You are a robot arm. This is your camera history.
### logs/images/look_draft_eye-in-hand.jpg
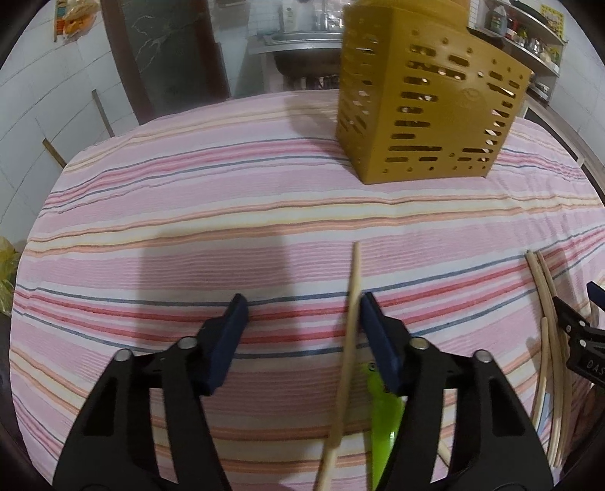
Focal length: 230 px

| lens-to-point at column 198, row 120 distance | 222 mm. |
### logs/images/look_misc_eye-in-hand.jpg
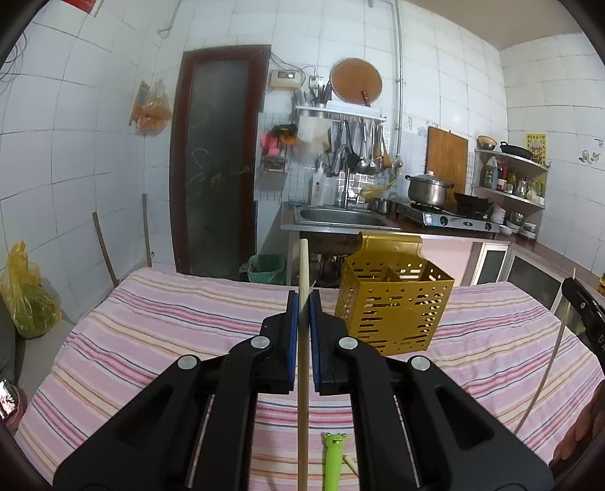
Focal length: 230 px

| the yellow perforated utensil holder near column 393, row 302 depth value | 274 mm. |
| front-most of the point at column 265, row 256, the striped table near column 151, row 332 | The striped table near column 151, row 332. |
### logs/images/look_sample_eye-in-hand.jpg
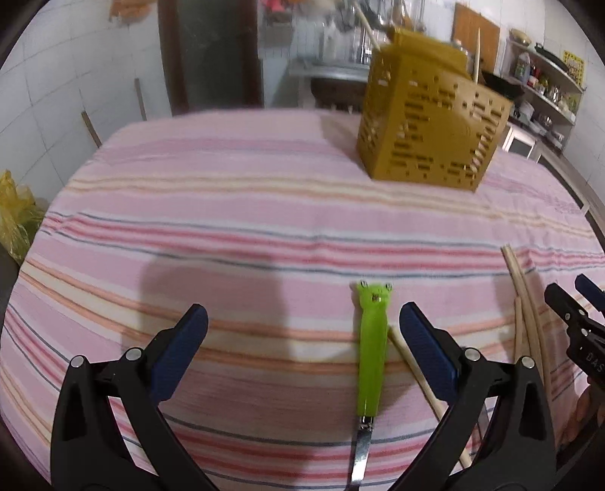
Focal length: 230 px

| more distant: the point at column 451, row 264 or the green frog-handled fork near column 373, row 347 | The point at column 451, row 264. |
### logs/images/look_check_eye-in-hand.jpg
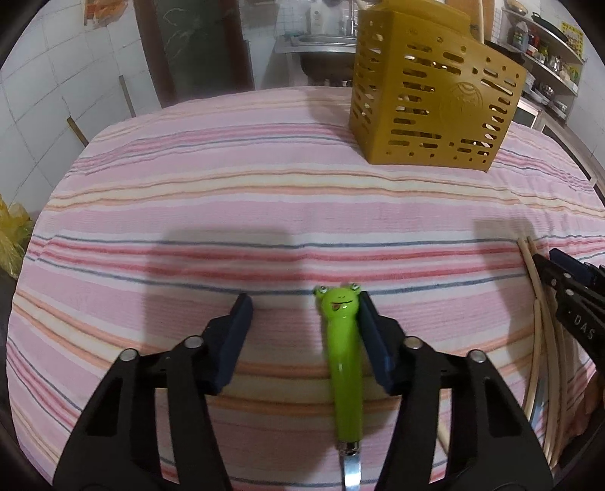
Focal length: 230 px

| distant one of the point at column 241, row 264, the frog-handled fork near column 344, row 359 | The point at column 241, row 264. |
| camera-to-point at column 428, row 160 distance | 182 mm. |
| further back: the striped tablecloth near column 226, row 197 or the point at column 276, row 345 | The striped tablecloth near column 226, row 197. |
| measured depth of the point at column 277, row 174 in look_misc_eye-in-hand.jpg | 1477 mm. |
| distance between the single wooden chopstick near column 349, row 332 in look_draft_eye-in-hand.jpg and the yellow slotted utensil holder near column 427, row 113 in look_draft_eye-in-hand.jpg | 133 mm. |
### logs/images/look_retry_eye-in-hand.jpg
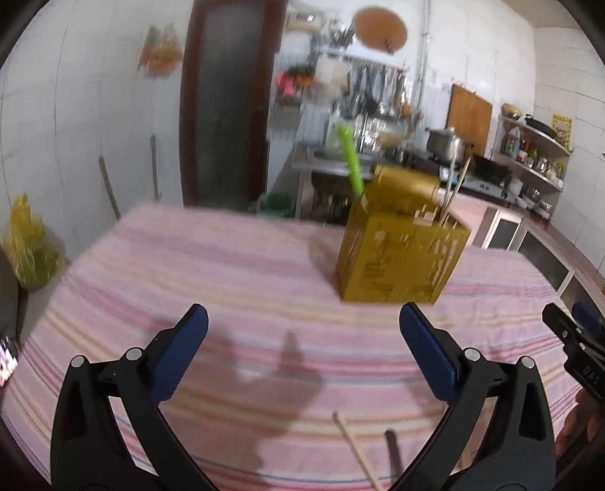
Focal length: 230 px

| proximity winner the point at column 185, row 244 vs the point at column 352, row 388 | The point at column 352, row 388. |
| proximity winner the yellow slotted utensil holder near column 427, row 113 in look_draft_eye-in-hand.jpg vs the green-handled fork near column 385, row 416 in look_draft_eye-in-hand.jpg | The green-handled fork. |
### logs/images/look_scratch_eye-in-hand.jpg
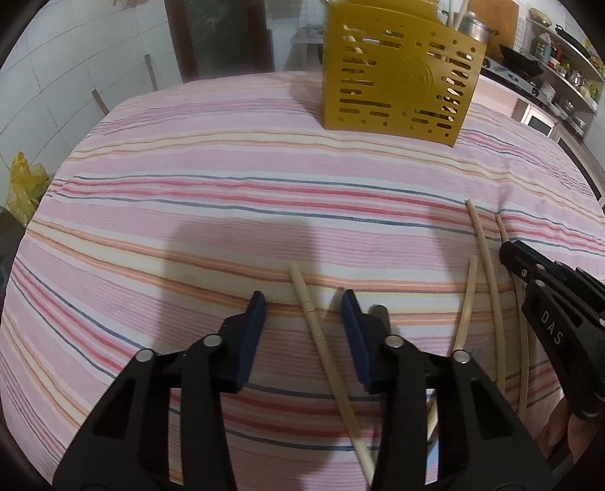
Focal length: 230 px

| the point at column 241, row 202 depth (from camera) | 160 mm. |
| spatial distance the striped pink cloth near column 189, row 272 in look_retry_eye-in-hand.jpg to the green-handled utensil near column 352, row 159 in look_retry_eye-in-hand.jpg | 257 mm. |
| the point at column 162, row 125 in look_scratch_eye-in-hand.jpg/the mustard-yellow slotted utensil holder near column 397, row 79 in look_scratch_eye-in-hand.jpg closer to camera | The mustard-yellow slotted utensil holder near column 397, row 79 in look_scratch_eye-in-hand.jpg. |
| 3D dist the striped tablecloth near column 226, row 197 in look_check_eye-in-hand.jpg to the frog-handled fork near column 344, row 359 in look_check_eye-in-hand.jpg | 132 mm. |
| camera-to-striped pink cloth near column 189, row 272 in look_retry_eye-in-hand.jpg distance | 297 mm. |
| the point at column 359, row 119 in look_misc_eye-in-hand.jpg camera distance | 1355 mm. |
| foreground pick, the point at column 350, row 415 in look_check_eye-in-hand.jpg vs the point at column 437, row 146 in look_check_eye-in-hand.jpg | The point at column 350, row 415 in look_check_eye-in-hand.jpg. |
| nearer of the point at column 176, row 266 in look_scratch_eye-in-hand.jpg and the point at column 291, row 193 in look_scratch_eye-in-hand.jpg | The point at column 176, row 266 in look_scratch_eye-in-hand.jpg. |
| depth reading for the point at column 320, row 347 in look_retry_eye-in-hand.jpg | 234 mm. |
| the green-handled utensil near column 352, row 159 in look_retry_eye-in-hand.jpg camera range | 240 mm. |
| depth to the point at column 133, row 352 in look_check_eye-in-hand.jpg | 61 mm. |
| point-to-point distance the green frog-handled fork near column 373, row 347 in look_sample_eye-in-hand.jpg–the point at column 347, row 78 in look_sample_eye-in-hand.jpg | 920 mm. |
